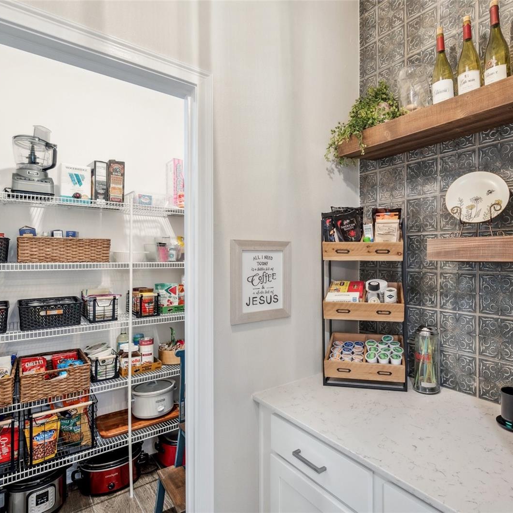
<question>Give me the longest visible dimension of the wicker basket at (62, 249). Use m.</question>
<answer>Maybe 0.44 m.</answer>
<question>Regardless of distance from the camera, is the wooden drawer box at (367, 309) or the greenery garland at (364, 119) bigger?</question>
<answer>The greenery garland is physically larger.</answer>
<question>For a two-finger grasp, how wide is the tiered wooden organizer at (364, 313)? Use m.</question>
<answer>0.28 m wide.</answer>
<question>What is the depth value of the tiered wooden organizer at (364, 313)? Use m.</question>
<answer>1.43 m, roughly.</answer>
